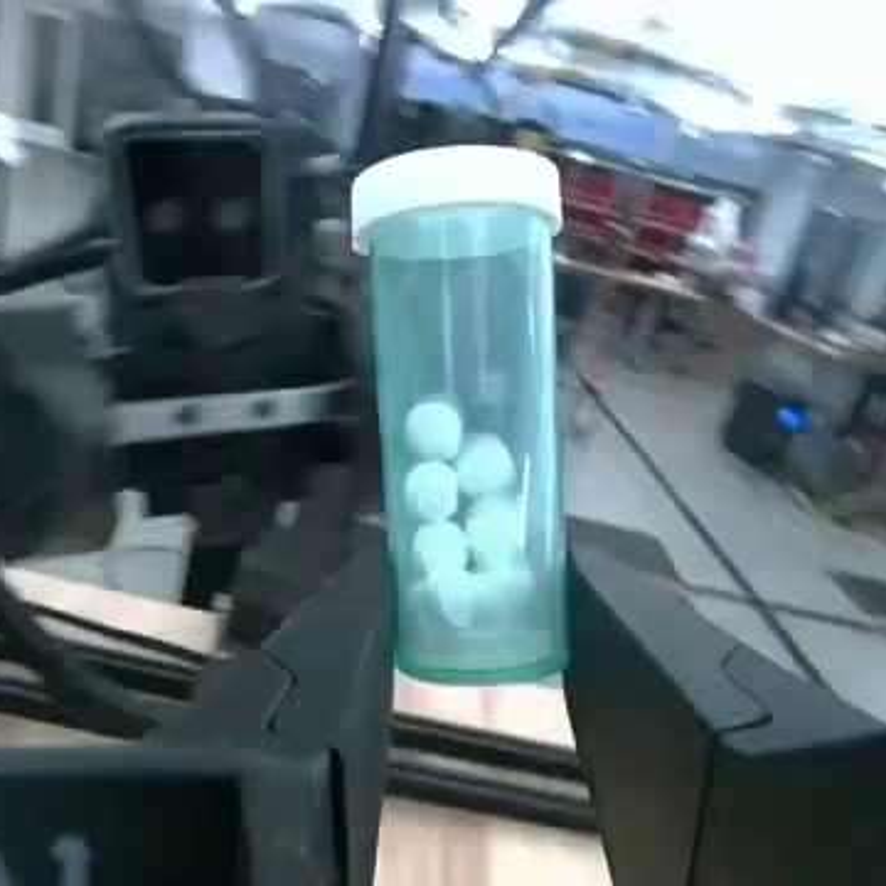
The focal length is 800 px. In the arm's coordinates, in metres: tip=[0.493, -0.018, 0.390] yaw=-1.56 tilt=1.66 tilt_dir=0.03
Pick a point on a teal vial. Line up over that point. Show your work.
Teal vial: at (463, 422)
Spot straight below the gripper: (465, 582)
Error right in the image: about -0.007 m
Error up in the image: about -0.004 m
Image right, in the arm's axes = (cos(yaw), sin(yaw)) = (cos(-1.56), sin(-1.56)) = (0.011, -1.000)
Image up, in the arm's axes = (-sin(yaw), cos(yaw)) = (1.000, 0.011)
Move = error right * image right + error up * image up = -0.007 * (0.011, -1.000) + (-0.004) * (1.000, 0.011) = (-0.004, 0.007) m
Goal = tip + move = (0.493, -0.018) + (-0.004, 0.007) = (0.489, -0.011) m
Distance to move = sqrt((-0.004)^2 + 0.007^2) = 0.008 m
Lined up before moving (within 0.02 m)? 0.008 < 0.02, so yes
